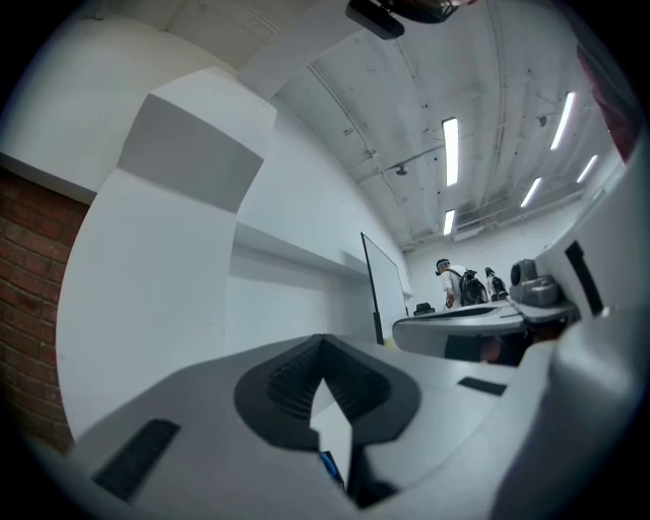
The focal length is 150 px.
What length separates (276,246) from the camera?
2.190 ft

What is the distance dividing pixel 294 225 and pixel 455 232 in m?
5.289

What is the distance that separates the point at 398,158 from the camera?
202.4 centimetres

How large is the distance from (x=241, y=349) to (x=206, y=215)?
48.0 centimetres

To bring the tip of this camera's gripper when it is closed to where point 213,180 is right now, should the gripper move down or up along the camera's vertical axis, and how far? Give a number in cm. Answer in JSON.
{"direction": "up", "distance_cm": 28.3}

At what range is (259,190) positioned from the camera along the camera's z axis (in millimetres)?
592

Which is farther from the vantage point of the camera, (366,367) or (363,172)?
(363,172)

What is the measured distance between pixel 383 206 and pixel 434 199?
1402mm

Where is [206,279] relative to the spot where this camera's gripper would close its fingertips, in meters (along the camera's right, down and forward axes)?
(-0.302, -0.005, 0.218)

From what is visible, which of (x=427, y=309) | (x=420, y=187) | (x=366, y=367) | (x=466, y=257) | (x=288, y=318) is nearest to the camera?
(x=366, y=367)

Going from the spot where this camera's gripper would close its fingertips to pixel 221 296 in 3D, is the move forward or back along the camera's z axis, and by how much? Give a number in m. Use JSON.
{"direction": "forward", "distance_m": 0.239}

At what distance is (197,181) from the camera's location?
325mm

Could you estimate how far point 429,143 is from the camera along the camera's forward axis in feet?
5.372

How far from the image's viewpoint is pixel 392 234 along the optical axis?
149.15 inches

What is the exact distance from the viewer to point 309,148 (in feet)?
3.946

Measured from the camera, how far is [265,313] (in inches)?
24.50

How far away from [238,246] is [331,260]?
1.671ft

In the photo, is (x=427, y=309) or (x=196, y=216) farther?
(x=427, y=309)

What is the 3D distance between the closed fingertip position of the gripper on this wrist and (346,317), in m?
1.111

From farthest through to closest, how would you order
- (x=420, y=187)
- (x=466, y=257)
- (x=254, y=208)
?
(x=466, y=257) → (x=420, y=187) → (x=254, y=208)

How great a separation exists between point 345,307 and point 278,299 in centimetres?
63.2

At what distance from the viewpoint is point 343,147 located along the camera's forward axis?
5.486ft

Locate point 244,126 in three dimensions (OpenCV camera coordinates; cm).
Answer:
(-25.7, -43.3, 36.6)

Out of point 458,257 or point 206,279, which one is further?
point 458,257

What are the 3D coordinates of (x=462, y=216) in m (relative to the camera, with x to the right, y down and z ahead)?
(4.150, -1.319, 3.590)

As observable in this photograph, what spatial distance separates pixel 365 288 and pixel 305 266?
2.940ft

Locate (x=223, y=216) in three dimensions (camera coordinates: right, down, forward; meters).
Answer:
(-0.305, -0.134, 0.410)
